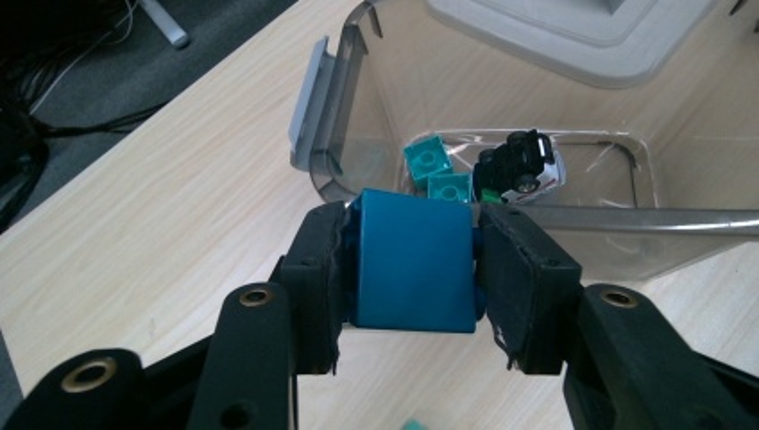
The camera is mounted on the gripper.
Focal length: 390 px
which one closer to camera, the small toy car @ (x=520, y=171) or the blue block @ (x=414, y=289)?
the blue block
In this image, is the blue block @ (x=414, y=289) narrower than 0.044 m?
yes
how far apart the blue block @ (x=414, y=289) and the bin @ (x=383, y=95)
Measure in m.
0.23 m
